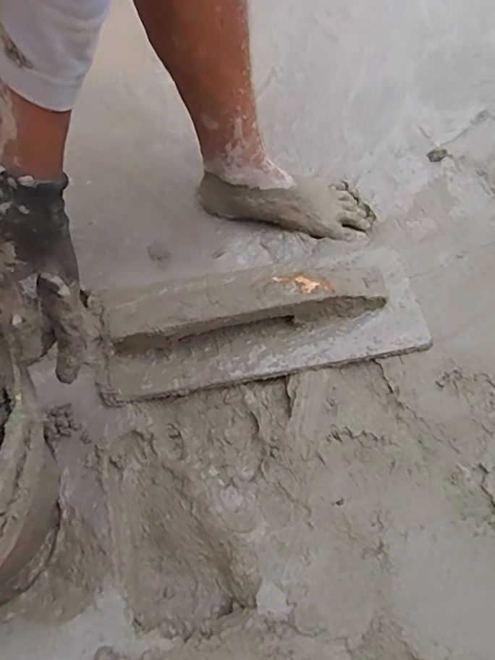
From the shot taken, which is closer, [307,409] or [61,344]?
[61,344]

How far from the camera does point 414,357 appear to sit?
0.677 metres

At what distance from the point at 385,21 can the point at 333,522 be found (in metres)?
0.902

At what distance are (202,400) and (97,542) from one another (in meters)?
0.199

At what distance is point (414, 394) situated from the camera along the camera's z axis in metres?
0.658

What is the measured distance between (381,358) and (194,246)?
0.300 meters

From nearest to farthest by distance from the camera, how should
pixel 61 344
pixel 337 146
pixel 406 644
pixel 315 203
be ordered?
pixel 61 344 → pixel 406 644 → pixel 315 203 → pixel 337 146

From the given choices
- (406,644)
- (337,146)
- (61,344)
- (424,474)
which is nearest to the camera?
(61,344)

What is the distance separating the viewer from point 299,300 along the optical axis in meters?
0.617

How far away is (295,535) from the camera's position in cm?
57.5

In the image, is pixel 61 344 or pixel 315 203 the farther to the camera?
pixel 315 203

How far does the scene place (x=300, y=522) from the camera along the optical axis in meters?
0.582

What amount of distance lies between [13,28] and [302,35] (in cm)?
76.1

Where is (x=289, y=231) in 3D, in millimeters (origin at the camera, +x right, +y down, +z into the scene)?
(61, -142, 752)

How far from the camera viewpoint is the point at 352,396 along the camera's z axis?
65.4 cm

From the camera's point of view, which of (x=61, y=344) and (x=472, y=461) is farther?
(x=472, y=461)

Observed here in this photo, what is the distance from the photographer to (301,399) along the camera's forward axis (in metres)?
0.639

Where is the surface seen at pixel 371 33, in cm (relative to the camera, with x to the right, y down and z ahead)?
(22.3, -53.3, 93.7)

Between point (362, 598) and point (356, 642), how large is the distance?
0.042 m

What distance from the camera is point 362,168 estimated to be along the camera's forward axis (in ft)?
2.647

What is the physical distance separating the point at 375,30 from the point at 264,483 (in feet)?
2.713

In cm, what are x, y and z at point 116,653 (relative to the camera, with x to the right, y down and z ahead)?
(-12.8, 31.7, 51.0)

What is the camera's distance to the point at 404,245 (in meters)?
0.750
